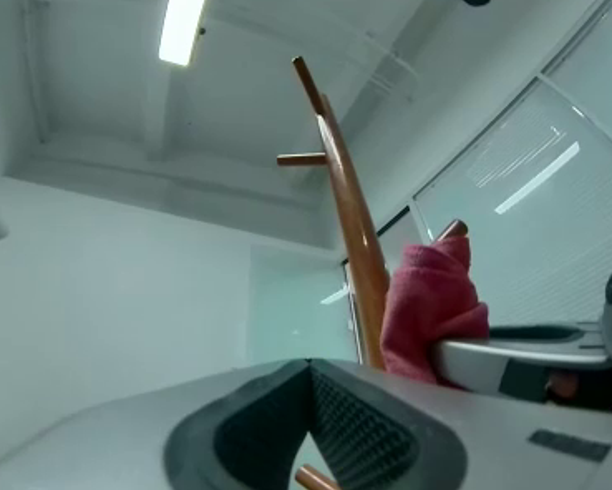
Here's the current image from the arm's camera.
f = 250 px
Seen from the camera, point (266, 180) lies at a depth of 2.64 metres.
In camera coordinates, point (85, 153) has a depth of 1.76 metres.
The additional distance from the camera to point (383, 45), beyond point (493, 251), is 0.51 metres.
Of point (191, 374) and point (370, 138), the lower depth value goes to point (191, 374).
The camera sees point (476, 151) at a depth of 1.24 metres.
